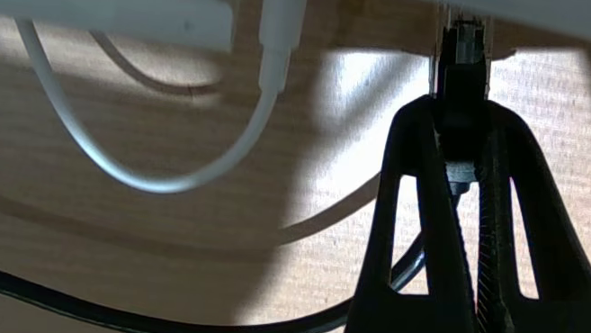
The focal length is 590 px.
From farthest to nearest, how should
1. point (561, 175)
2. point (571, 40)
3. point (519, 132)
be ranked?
point (561, 175)
point (571, 40)
point (519, 132)

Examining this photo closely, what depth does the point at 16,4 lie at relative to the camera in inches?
4.54

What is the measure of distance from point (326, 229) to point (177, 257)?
0.154 feet

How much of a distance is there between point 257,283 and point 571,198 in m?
0.098

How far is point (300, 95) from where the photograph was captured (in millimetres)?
149

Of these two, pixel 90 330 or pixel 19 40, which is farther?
pixel 90 330

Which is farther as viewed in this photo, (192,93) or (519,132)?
(192,93)

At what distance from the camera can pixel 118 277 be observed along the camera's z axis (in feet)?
0.639

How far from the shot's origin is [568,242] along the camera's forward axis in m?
0.088

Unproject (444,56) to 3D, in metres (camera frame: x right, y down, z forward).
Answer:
(0.030, -0.022, 0.113)

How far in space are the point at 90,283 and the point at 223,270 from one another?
43 mm

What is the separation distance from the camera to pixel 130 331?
0.663 feet

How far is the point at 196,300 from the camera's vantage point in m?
0.195

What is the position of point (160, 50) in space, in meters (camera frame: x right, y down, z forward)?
(-0.032, -0.028, 0.149)

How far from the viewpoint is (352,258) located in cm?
17.6

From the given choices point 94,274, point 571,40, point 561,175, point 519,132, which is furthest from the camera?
point 94,274

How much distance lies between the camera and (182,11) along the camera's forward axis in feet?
0.369

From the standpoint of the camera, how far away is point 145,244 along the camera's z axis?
0.185 meters

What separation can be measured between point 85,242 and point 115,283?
0.017m

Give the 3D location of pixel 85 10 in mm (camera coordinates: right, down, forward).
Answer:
(-37, -29, 114)

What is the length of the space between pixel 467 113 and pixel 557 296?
4.2 centimetres

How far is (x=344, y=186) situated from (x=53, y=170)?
79mm

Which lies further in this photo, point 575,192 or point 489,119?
point 575,192
